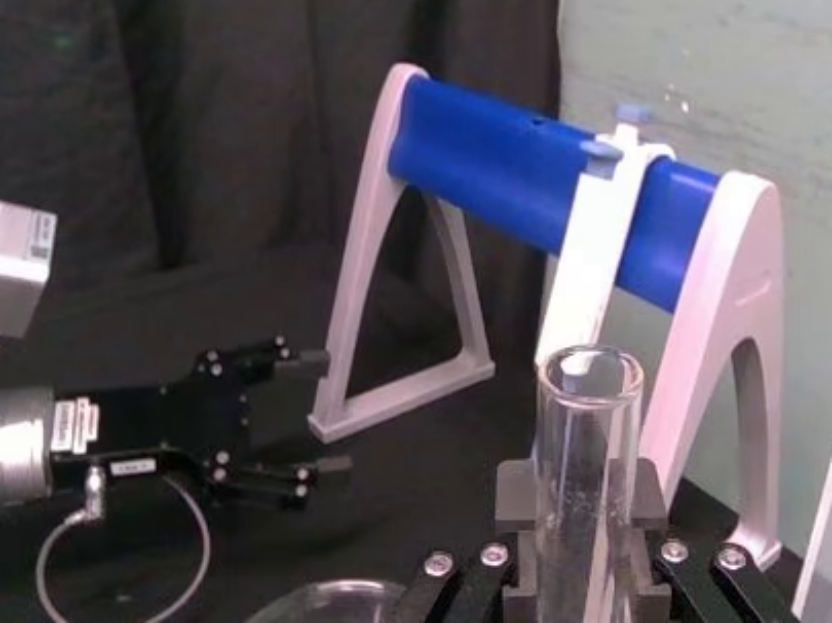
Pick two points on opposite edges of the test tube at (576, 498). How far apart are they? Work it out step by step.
Actual span ≈ 1.6 cm
Edge pixels: (536, 496), (628, 501)
Apparent span = sqrt((628 - 536)^2 + (501 - 496)^2) = 92 px
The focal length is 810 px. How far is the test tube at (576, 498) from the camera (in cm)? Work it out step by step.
Depth = focal length * actual span / apparent span = 810 * 1.6 / 92 = 14.1 cm
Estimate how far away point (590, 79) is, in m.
1.009
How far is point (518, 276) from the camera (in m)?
1.162
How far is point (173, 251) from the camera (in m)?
0.888
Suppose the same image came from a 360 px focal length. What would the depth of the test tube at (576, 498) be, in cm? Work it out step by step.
Depth = focal length * actual span / apparent span = 360 * 1.6 / 92 = 6.3 cm
